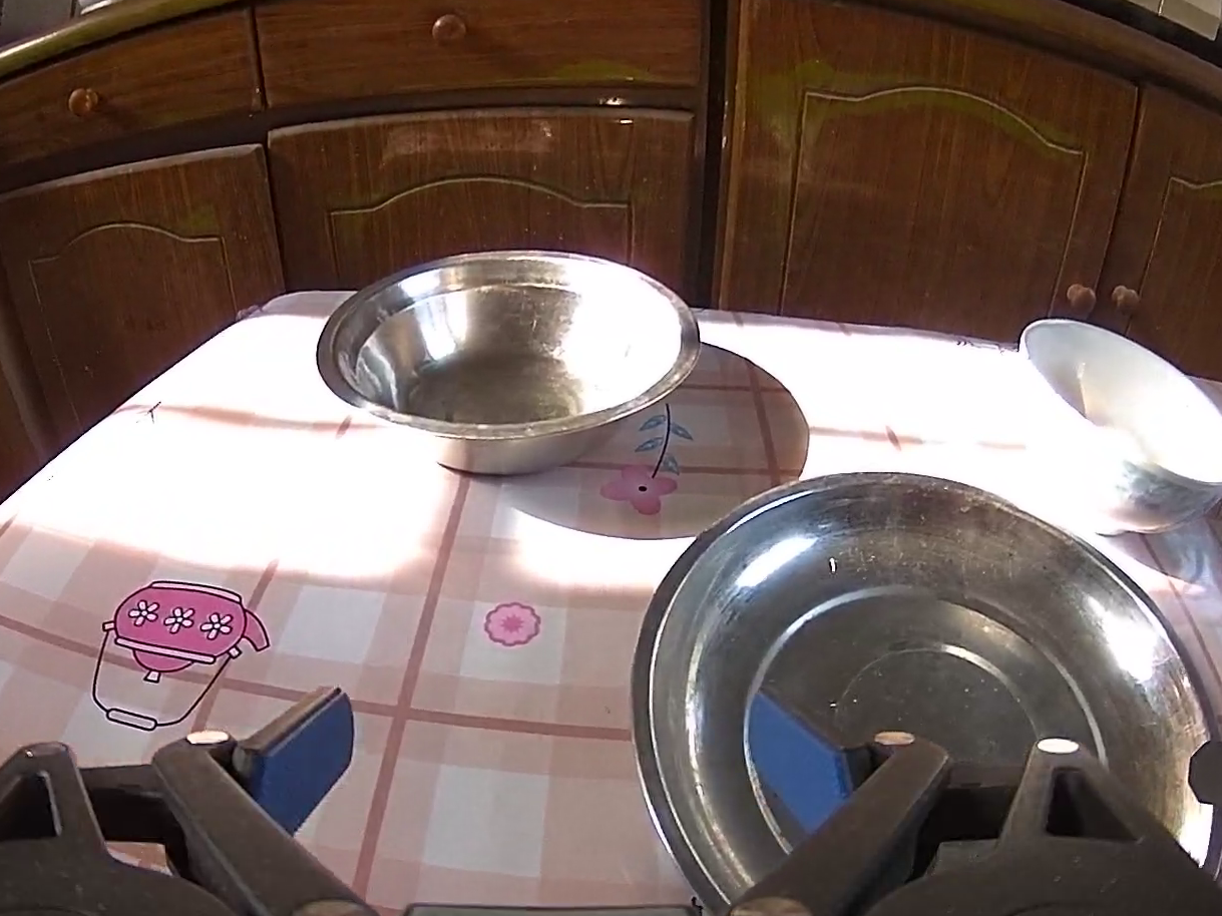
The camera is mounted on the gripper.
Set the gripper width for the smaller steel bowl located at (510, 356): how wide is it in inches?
approx. 6.3 in
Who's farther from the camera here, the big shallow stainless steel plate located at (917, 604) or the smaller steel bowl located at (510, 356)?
the smaller steel bowl
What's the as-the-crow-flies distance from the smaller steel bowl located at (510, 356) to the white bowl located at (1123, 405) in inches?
approx. 13.1 in
